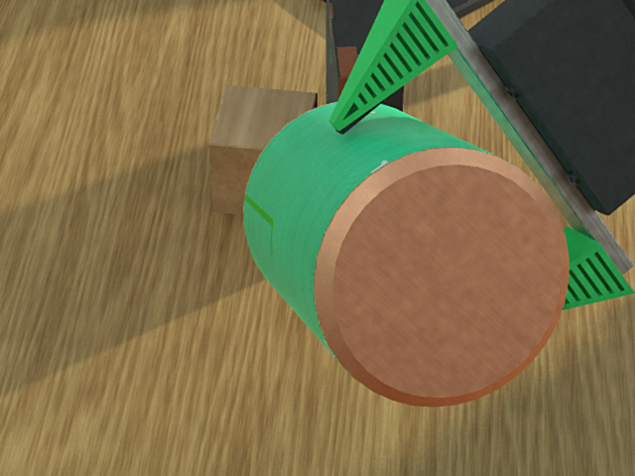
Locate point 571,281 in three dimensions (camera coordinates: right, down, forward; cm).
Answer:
(7.9, 1.3, 49.2)

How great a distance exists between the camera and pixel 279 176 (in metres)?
0.491

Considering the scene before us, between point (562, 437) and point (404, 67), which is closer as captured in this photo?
point (404, 67)

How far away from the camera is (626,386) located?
0.623m

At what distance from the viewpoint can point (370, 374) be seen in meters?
0.434

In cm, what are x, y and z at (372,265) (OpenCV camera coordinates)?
(1.5, 0.7, 42.7)

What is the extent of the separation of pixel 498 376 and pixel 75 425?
0.729 feet

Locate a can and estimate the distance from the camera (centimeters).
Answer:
[408, 253], 42.9 centimeters

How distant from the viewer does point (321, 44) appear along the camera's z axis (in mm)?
781

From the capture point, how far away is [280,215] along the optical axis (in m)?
0.474

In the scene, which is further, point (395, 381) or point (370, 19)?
point (370, 19)

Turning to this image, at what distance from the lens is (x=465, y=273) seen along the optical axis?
0.434 meters

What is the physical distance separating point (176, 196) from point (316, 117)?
20.2 cm

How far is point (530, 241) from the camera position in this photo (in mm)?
437

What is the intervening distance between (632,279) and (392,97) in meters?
0.129

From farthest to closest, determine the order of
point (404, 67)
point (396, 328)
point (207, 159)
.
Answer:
point (207, 159)
point (404, 67)
point (396, 328)

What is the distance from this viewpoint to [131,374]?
62.8 cm
